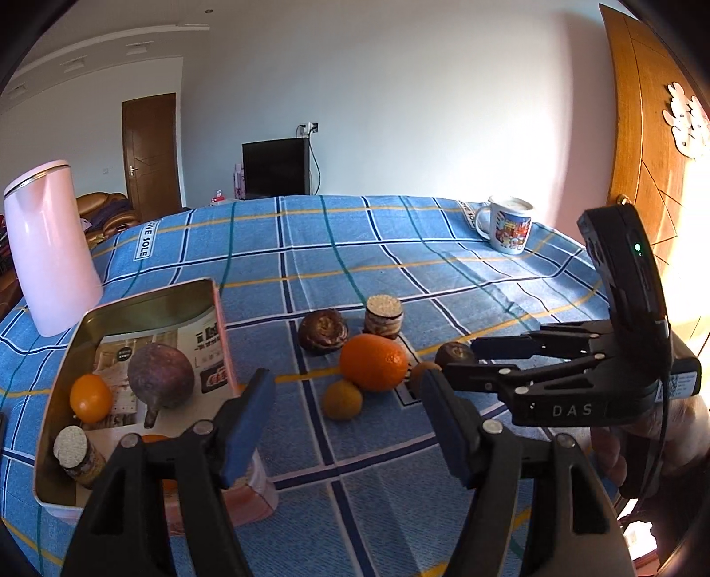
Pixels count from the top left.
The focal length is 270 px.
Operator: With x increasing to the right across the image, is the x-coordinate of the printed mug less than that of the orange at pixel 373,361?
A) no
B) yes
Robot: A
Operator: If both were identical tools, which would look larger to this wrist camera, the orange at pixel 373,361 or the printed mug?
A) the orange
B) the printed mug
Robot: A
Operator: Should a centred tool travel towards or away from the left side of the frame to grab the printed mug?
A) towards
B) away from
Robot: B
